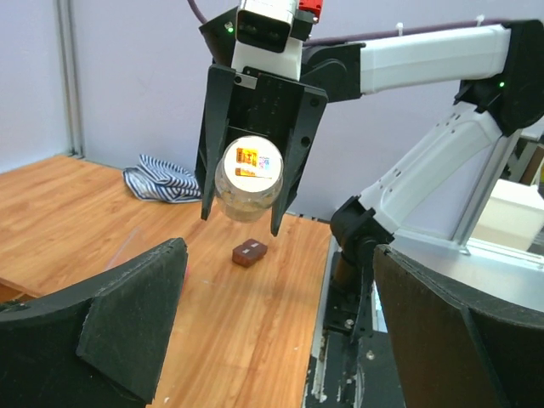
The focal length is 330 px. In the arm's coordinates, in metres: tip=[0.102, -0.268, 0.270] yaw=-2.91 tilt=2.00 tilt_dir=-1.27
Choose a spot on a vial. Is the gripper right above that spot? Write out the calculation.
Vial: at (250, 167)
Going straight down, the gripper lands: below the image
Offset right in the image ≈ -0.020 m
Offset up in the image ≈ 0.076 m
Image right, in the arm's axes = (cos(yaw), sin(yaw)) = (cos(-2.91), sin(-2.91)) = (-0.973, -0.230)
Image up, in the arm's axes = (-sin(yaw), cos(yaw)) = (0.230, -0.973)
Move = offset right × image right + offset up × image up = -0.020 × (-0.973, -0.230) + 0.076 × (0.230, -0.973) = (0.037, -0.069) m
Goal = tip + move = (0.102, -0.268) + (0.037, -0.069) = (0.139, -0.337) m
Distance to move = √(0.037² + (-0.069)²) = 0.078 m
Lined up (within 0.02 m)? 0.078 ≥ 0.02, so no
